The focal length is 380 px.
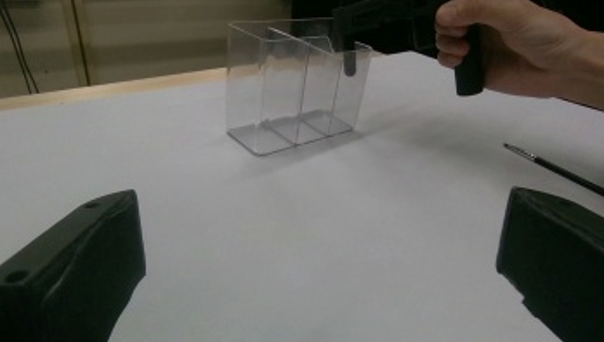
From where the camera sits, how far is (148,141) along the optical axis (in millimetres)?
330

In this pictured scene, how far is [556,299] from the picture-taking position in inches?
3.16

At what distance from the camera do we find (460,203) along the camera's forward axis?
30.8 cm

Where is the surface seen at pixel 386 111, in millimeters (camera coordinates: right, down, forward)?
(100, -70, 457)

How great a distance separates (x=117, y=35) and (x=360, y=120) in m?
1.305

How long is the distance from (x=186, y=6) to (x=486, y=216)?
1.523 m

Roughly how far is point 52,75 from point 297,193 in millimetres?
1385

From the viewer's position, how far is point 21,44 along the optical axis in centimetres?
118.9

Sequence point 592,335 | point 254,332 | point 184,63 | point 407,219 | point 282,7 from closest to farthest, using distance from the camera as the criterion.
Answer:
point 592,335 → point 254,332 → point 407,219 → point 184,63 → point 282,7

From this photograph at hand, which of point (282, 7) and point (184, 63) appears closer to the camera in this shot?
point (184, 63)

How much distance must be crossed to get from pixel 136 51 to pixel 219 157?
4.441 ft

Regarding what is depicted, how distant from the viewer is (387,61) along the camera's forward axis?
2.121ft

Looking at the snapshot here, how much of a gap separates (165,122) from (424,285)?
10.85 inches

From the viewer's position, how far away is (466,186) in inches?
13.05

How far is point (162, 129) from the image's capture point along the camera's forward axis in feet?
1.155

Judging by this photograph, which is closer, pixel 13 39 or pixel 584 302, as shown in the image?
pixel 584 302

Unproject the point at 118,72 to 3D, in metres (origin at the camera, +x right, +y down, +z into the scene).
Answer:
(-0.720, -0.389, 1.449)

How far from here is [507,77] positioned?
353mm

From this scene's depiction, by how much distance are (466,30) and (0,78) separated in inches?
56.13

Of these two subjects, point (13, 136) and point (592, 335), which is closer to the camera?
point (592, 335)

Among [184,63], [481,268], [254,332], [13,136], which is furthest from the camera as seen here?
[184,63]

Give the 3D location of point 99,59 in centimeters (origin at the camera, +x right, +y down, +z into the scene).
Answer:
(-76.1, -41.8, 138.3)

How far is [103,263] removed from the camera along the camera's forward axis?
0.217 ft
